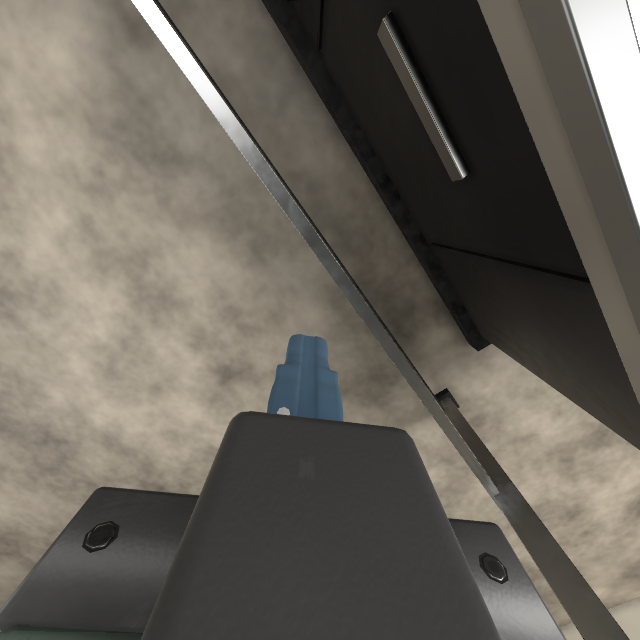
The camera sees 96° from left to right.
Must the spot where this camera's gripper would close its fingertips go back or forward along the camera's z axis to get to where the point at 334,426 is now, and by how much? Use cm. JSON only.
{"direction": "back", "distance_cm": 12.0}

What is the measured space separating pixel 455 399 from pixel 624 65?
4.347 ft

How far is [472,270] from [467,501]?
134.3 cm

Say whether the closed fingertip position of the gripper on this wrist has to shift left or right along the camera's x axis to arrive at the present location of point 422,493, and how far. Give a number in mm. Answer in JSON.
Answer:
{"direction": "right", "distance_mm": 21}

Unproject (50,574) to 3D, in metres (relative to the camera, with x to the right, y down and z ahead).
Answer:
(-0.039, 0.037, 0.041)

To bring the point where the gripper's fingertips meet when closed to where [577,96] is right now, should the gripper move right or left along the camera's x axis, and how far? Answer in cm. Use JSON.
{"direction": "right", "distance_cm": 11.9}

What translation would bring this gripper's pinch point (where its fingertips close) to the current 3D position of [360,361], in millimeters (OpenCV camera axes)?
(176, 156, 1023)

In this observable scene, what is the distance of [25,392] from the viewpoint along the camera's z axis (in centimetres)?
120.7

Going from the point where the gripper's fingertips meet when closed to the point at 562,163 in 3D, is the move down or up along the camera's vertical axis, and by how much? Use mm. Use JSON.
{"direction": "up", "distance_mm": 110}

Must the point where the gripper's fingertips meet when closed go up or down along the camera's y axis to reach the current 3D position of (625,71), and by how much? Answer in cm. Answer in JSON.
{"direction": "up", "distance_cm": 11.7}

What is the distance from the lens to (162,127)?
893 millimetres

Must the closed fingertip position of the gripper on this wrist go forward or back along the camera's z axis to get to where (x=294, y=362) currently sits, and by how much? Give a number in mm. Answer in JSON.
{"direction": "back", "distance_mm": 37}

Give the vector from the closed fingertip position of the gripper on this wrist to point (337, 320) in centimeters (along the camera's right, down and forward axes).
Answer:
(7.6, -1.5, 95.8)

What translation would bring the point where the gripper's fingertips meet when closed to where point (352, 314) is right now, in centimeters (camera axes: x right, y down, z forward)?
(13.4, -3.8, 95.1)

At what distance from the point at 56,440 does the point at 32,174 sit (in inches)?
43.69

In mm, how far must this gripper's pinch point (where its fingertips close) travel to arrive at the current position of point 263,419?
121

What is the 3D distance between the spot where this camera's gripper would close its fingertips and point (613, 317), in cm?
23.0

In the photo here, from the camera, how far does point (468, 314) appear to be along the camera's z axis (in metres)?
1.054

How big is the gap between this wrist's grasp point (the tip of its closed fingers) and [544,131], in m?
0.189

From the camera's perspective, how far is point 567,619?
1.878 meters
